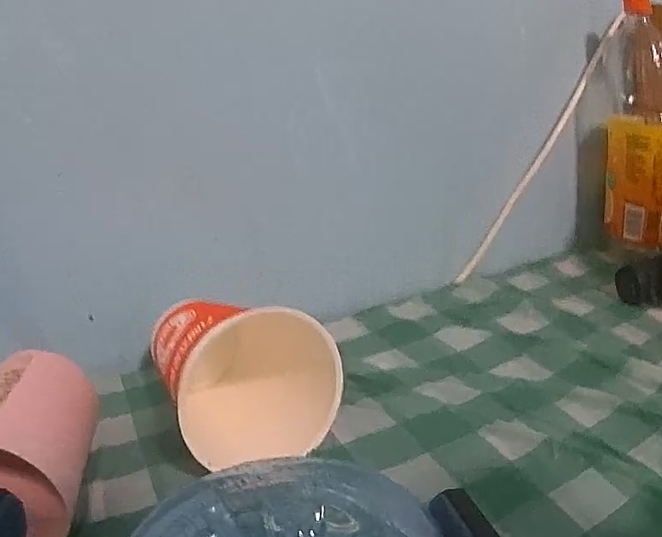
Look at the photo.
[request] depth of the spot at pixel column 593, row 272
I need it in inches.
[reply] 18.6 in
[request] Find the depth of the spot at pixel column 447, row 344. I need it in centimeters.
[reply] 36.7 cm
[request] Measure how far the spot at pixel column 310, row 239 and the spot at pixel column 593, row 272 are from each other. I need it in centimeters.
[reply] 28.7 cm
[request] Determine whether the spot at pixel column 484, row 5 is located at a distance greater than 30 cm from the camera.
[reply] yes
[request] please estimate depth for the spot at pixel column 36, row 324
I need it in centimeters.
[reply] 31.7 cm
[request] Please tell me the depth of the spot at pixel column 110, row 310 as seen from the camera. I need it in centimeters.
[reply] 34.0 cm
